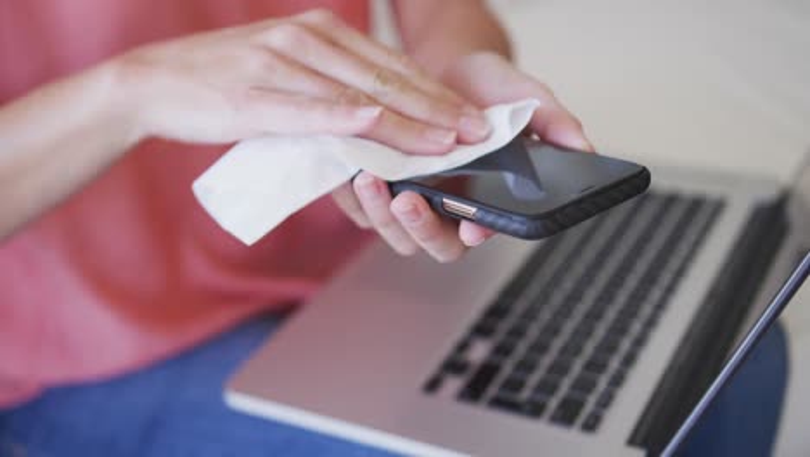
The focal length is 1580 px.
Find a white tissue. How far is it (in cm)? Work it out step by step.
Pixel: (324, 168)
Opposite edges: (196, 196), (528, 120)
Span in the image = √((528 − 196)² + (196 − 120)²) = 341 px
Physical span ≈ 15.1 cm
Depth = focal length × physical span / span in the image = 1580 × 15.1 / 341 = 70.0 cm
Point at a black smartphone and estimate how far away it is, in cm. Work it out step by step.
Pixel: (532, 189)
Opposite edges: (393, 193), (649, 179)
Span in the image = √((649 − 393)² + (193 − 179)²) = 256 px
Physical span ≈ 10.9 cm
Depth = focal length × physical span / span in the image = 1580 × 10.9 / 256 = 67.3 cm
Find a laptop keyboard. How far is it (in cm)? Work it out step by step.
Pixel: (577, 314)
Opposite edges: (476, 404), (715, 199)
Span in the image = √((715 − 476)² + (404 − 199)²) = 315 px
Physical span ≈ 16.1 cm
Depth = focal length × physical span / span in the image = 1580 × 16.1 / 315 = 80.8 cm
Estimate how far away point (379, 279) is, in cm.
86.2
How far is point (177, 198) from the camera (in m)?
0.939
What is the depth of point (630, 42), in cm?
88.9
